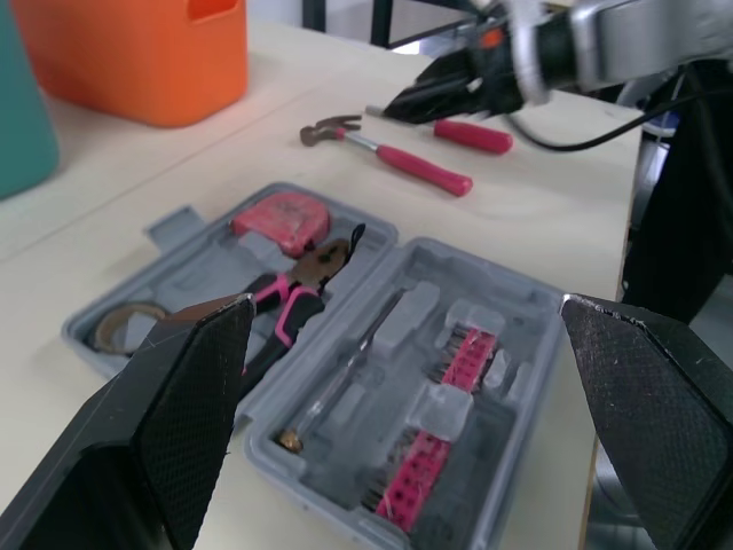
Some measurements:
The distance from the camera to the spot at (x=22, y=494) is 5.2 centimetres.
The Euclidean distance from the screwdriver at (x=471, y=134) to the tape roll at (x=125, y=325) measures 38.0 centimetres.
From the viewpoint of this photo, the tape roll at (x=125, y=325) is 26.1 centimetres away.
The z-distance from the camera to the spot at (x=364, y=521) is 18.4 centimetres.
Comparing the screwdriver at (x=471, y=134) and the spot at (x=443, y=321), the more distant object is the screwdriver at (x=471, y=134).
Along the camera's viewing axis, the spot at (x=491, y=146) is 47.7 centimetres out.
In this image, the depth of the spot at (x=280, y=232) is roughly 32.1 centimetres.
